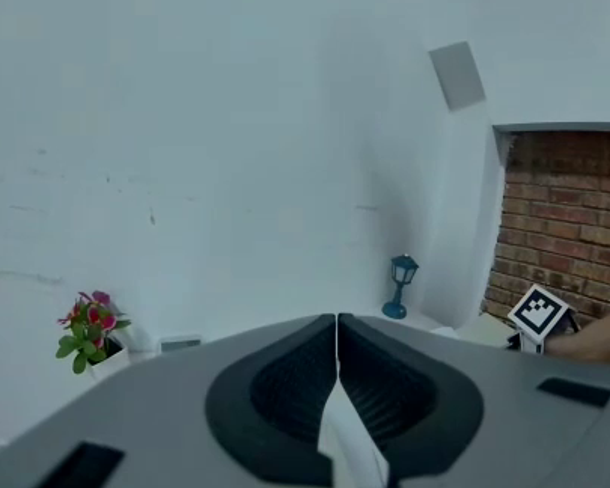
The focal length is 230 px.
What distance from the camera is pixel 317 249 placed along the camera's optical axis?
532mm

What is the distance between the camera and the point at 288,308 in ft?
1.747

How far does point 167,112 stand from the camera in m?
0.316

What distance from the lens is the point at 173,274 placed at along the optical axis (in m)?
0.398

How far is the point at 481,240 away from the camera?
2.219 ft

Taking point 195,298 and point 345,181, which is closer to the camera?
point 195,298

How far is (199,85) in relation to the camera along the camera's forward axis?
32.3 centimetres

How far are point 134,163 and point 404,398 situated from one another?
0.440 m

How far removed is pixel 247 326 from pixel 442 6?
1.172 metres

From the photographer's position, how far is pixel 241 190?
41.6cm

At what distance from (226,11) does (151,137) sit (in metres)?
0.281

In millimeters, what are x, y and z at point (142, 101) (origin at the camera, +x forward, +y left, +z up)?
(291, 277, 221)

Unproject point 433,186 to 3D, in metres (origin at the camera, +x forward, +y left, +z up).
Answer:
(0.698, -0.448, 0.194)

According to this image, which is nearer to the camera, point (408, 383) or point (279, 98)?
point (408, 383)

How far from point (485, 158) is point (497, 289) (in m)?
0.528

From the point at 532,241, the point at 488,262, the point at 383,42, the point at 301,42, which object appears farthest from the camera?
the point at 488,262

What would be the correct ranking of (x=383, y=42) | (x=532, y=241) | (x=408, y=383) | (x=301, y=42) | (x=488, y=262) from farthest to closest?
(x=488, y=262) → (x=532, y=241) → (x=383, y=42) → (x=301, y=42) → (x=408, y=383)

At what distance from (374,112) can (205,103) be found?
41.0 cm

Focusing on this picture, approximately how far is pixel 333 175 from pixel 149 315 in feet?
1.569

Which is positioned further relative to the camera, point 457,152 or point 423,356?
point 457,152

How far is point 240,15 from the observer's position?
0.302 meters

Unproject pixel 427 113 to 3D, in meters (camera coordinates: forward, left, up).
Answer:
(0.604, -0.402, 0.425)

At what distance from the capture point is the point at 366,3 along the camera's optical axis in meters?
0.396
